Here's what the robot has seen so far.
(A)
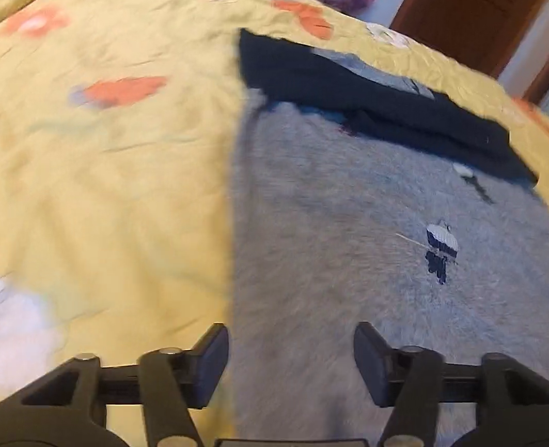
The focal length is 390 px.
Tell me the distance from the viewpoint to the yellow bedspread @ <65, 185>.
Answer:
0.220 meters.
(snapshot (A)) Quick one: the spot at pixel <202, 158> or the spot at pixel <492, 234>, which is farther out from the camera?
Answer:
The spot at pixel <492, 234>.
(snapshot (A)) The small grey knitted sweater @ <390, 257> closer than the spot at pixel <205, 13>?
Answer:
Yes.
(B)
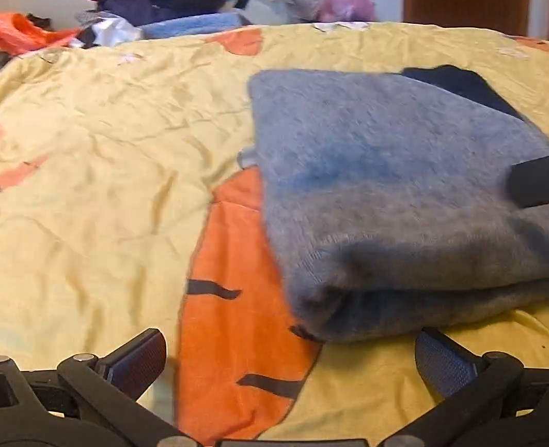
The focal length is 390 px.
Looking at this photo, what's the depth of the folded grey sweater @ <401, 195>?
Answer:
0.180 meters.
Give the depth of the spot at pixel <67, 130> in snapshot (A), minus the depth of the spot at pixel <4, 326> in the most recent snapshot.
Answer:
0.091 meters.
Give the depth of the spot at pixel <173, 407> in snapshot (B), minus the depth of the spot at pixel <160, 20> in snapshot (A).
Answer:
-0.275 meters.
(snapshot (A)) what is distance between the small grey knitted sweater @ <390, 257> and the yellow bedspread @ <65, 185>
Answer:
0.227 meters.
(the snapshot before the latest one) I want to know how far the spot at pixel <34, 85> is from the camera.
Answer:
0.272 meters.
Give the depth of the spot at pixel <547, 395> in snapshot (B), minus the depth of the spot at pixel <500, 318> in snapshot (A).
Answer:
-0.197 meters.
